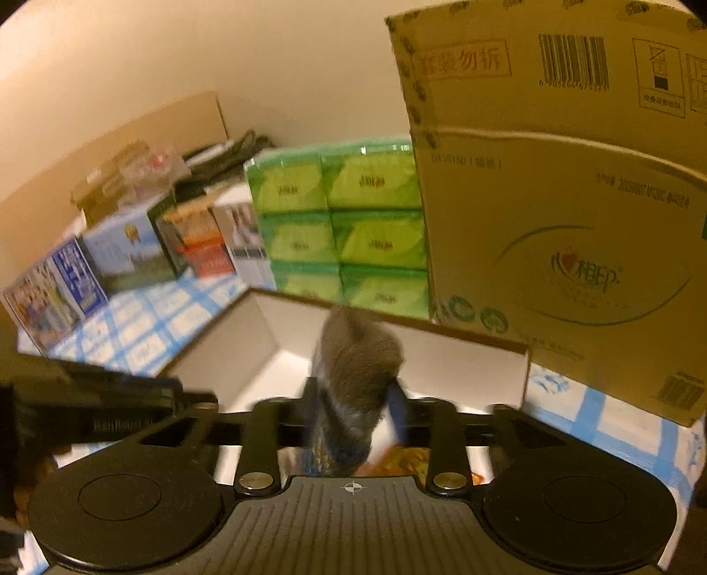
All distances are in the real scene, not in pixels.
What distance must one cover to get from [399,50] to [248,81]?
1.31 meters

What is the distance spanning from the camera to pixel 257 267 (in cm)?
61.3

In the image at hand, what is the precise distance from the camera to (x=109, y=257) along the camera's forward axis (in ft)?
2.35

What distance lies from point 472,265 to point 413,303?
12.9 centimetres

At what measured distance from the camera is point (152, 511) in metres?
0.04

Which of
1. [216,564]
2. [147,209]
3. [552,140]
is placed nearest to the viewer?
[216,564]

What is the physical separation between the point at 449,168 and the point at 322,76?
37.51 inches

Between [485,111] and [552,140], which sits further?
[485,111]

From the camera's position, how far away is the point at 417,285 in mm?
451

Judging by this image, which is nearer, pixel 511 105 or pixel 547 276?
pixel 511 105

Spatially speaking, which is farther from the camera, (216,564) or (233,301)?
(233,301)

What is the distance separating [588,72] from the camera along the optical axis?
15.0 cm

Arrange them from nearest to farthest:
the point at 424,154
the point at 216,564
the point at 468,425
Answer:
the point at 216,564 < the point at 468,425 < the point at 424,154

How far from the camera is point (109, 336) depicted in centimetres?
61.7

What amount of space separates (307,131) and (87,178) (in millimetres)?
1014

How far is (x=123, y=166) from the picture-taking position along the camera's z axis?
1.03 m

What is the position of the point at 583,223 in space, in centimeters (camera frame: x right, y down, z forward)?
(19.9, -7.1, 22.9)

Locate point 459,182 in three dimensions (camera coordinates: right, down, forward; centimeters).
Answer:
(10.7, -12.5, 30.7)

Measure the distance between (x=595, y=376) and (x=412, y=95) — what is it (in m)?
0.37

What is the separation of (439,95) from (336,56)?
882mm

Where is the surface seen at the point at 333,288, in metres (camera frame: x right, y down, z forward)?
(-0.031, -0.027, 0.515)

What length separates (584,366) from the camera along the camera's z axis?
1.009 ft

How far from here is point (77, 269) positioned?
2.177 ft
